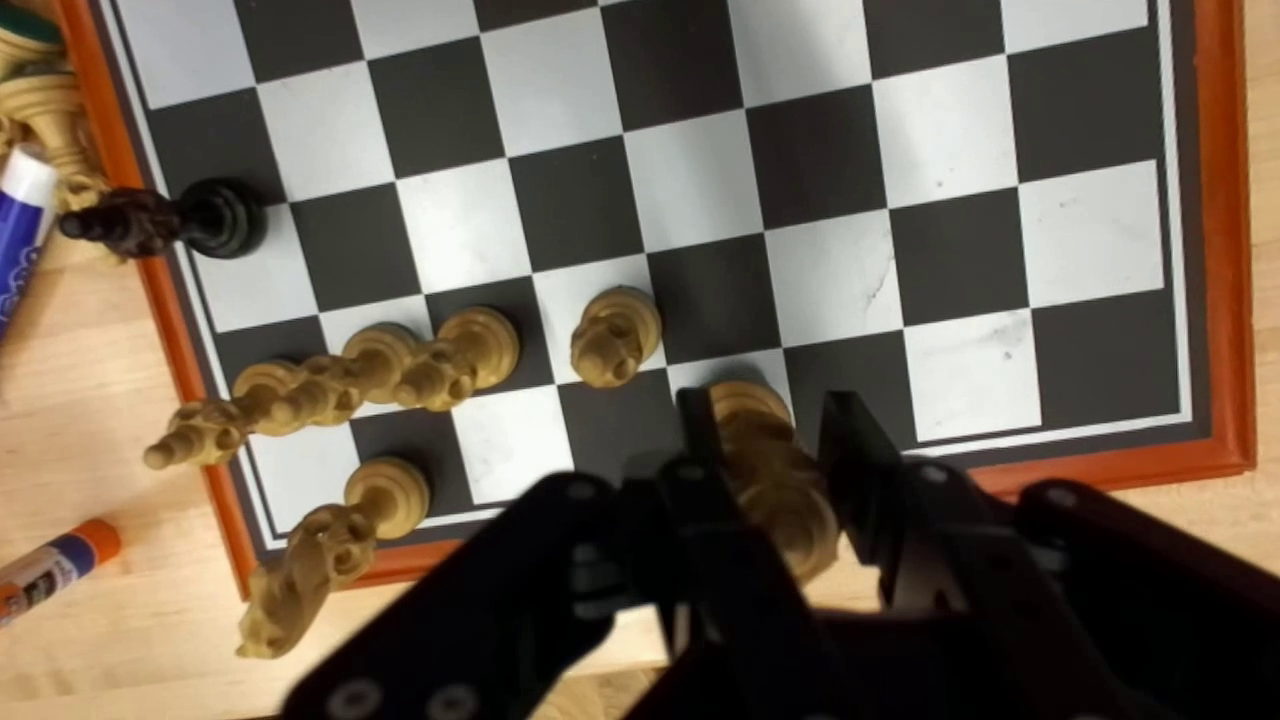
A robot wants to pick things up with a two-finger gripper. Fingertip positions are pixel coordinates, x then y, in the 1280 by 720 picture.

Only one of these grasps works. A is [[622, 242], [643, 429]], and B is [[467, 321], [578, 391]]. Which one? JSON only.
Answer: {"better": "A", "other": "slips"}

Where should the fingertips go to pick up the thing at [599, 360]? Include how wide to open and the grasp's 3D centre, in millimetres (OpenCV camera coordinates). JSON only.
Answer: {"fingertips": [[555, 300], [670, 381]], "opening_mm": 43, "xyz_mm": [-9, -6, 226]}

